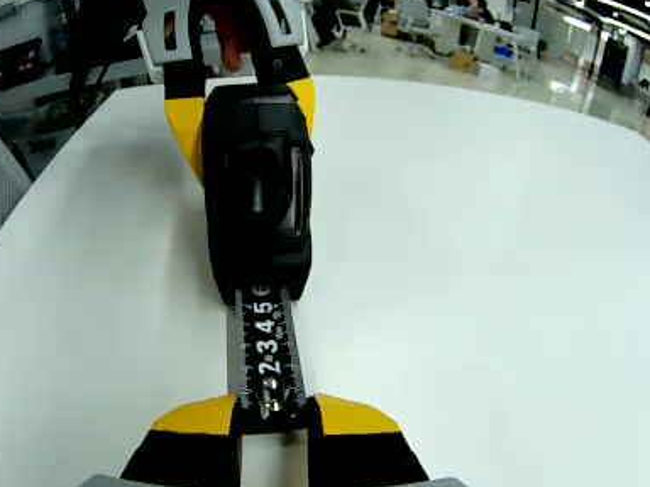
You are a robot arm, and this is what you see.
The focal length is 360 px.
closest to cam between the case at (258,196) and the spot at pixel (574,156)? Answer in a sentence.
Answer: The case at (258,196) is the nearer one.
How far is the spot at pixel (300,404) from where the picture was taken? Answer in a sentence.
Answer: Its depth is about 11.6 centimetres.
Range to the spot at pixel (413,48)? Answer in a sentence.
Answer: I'd estimate 429.4 centimetres.
